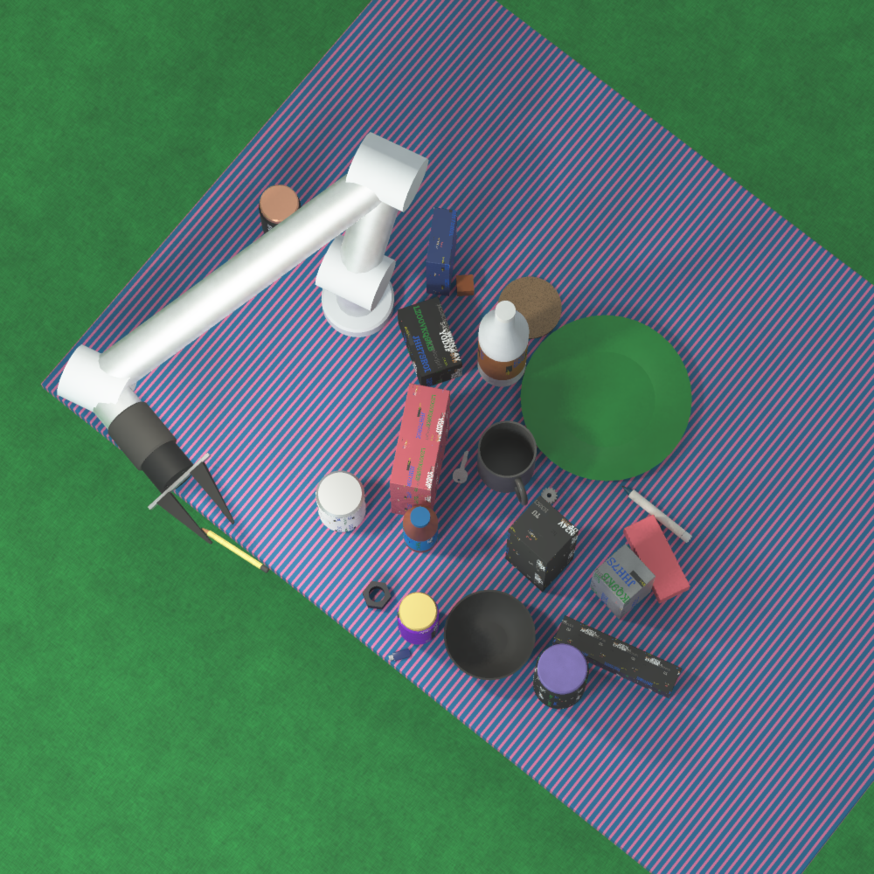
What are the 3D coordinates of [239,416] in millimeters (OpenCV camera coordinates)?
(-309, -32, 5006)

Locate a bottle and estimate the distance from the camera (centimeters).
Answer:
(420, 529), 483.9 centimeters

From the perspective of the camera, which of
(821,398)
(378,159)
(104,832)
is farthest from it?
(104,832)

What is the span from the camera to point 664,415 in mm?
4996

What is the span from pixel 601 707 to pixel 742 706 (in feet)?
0.704

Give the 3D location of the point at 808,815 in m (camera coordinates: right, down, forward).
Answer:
(0.563, 0.572, 4.858)

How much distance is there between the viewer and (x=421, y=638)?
4.865 meters

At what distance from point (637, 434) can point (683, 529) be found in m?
0.165

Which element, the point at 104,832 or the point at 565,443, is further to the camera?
the point at 104,832

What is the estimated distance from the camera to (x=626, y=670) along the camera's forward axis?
487.1cm

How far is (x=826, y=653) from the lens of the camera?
4917 millimetres

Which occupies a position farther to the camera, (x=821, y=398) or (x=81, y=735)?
(x=81, y=735)

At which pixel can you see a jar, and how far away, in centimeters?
(418, 618), 480.9 centimeters

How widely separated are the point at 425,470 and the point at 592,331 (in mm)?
424

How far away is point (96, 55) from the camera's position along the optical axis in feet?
20.060

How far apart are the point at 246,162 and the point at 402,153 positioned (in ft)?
1.529

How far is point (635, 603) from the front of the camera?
4.917 meters

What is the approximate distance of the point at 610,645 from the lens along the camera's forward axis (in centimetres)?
488.0

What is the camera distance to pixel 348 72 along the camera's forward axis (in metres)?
5.141
